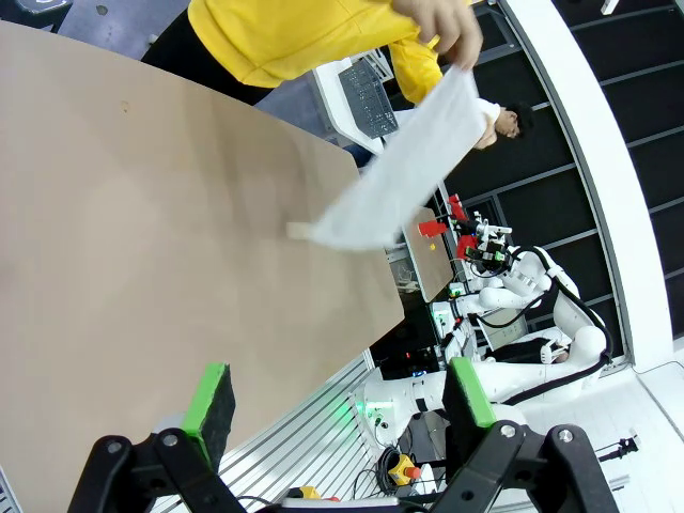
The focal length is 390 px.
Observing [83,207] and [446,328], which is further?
[446,328]

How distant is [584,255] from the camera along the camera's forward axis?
3667 millimetres

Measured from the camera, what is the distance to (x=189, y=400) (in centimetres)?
42.8

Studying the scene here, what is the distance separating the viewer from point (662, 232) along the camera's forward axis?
3085 mm

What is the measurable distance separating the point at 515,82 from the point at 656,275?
2.577 meters

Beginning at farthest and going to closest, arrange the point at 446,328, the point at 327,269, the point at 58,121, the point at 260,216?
1. the point at 446,328
2. the point at 327,269
3. the point at 260,216
4. the point at 58,121

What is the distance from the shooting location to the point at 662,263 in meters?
3.124

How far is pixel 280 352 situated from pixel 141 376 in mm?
272

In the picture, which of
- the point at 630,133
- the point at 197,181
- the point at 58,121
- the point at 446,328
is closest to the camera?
the point at 58,121

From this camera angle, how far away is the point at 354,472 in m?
0.946

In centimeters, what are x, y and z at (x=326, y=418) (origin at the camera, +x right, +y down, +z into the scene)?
(-3.5, 38.8, 91.9)

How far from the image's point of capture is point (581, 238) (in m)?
3.653

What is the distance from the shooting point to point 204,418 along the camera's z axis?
0.107 meters

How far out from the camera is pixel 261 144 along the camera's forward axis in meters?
0.766

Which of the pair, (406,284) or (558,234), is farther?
(558,234)

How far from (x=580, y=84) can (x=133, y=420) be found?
4.432 meters

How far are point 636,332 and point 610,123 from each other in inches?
87.97

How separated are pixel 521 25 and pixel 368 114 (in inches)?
127.43

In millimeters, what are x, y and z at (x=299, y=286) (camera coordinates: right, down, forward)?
(-78, 46, 743)

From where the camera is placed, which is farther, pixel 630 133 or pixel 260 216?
pixel 630 133

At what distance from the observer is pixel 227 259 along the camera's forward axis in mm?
577

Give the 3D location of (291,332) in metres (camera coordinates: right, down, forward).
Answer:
(-0.086, 0.122, 0.669)

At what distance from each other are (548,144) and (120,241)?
166.50 inches
